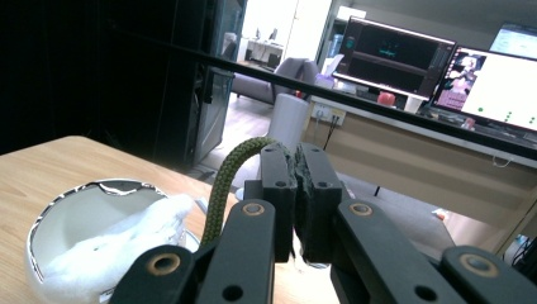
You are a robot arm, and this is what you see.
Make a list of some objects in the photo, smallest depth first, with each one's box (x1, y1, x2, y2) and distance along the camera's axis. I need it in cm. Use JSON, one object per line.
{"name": "white bowl", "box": [24, 180, 199, 303], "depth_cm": 28.4}
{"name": "white power outlet", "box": [312, 103, 346, 125], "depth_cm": 149.1}
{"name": "computer monitor", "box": [432, 46, 537, 130], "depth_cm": 149.4}
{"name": "computer monitor", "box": [333, 16, 456, 100], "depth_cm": 158.4}
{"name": "gray sofa", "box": [232, 58, 319, 105], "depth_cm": 367.1}

